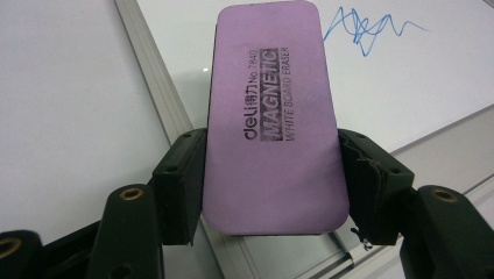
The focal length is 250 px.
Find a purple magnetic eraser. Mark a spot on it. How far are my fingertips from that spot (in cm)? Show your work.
Where the fingertips would meet: at (268, 156), depth ≈ 11.4 cm
Purple magnetic eraser: at (275, 188), depth ≈ 9.0 cm
Ahead = object depth - fingertip depth = 9.0 - 11.4 = -2.4 cm
Right of the fingertips ≈ 0.0 cm
Down from the fingertips ≈ 1.0 cm
Distance = √(ahead² + right² + down²) = √((-2.4)² + 0.0² + 1.0²) = 2.6 cm
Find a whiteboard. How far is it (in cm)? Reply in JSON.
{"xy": [409, 87], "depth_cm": 22.5}
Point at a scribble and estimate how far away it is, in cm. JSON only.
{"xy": [360, 30], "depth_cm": 25.5}
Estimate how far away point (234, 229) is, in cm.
8.6
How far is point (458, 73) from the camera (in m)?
0.25
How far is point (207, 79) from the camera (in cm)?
19.2
